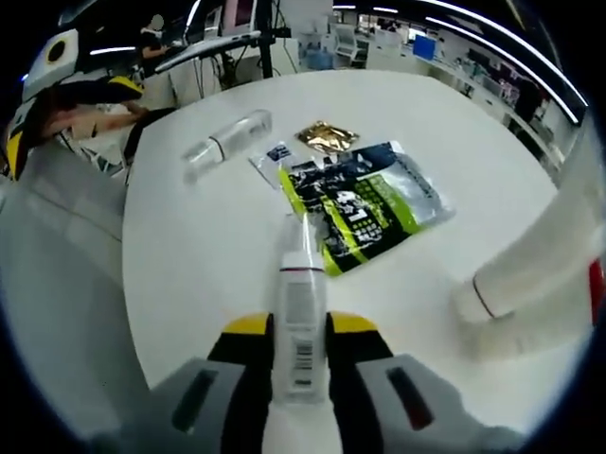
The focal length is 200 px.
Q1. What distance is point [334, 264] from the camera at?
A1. Its depth is about 142 millimetres.

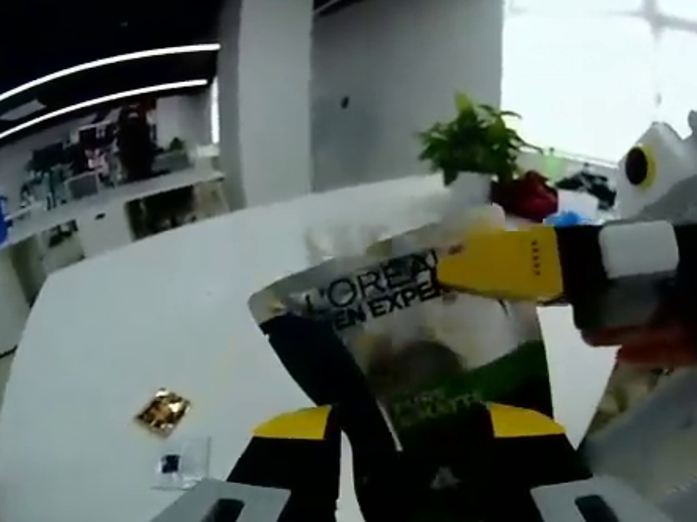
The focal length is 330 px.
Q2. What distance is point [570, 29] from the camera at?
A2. Its depth is about 1465 millimetres.

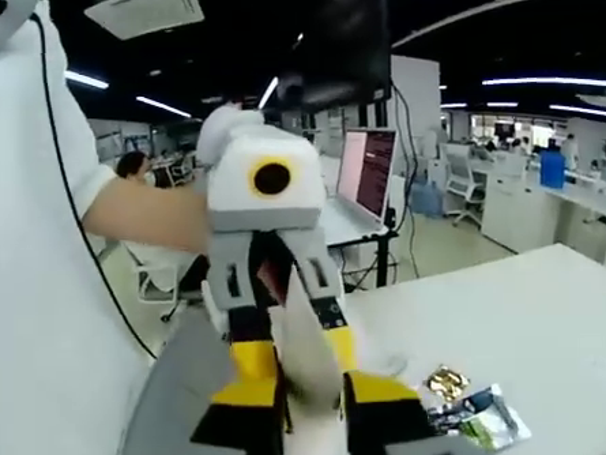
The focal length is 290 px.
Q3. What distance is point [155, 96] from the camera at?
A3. Its depth is about 4757 millimetres.

